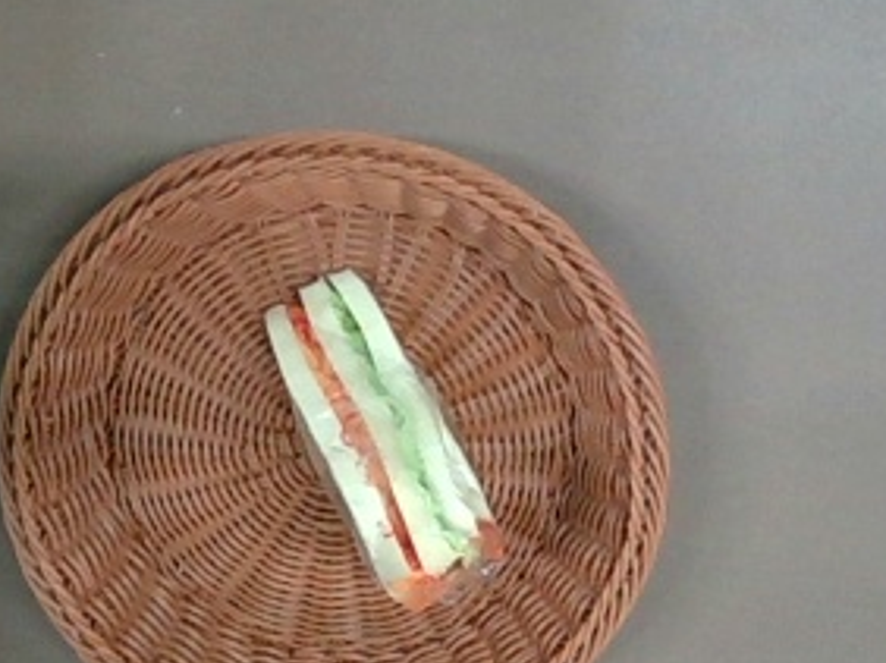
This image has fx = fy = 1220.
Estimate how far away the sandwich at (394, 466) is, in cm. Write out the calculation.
True size ≈ 14.9 cm
Endpoints: (305, 286), (459, 595)
Size in pixels = √((459 − 305)² + (595 − 286)²) = 345 px
Depth = focal length × true size / size in pixels = 1220 × 14.9 / 345 = 52.7 cm
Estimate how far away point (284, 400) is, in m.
0.559
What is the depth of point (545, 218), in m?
0.503
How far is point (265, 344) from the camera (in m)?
0.562
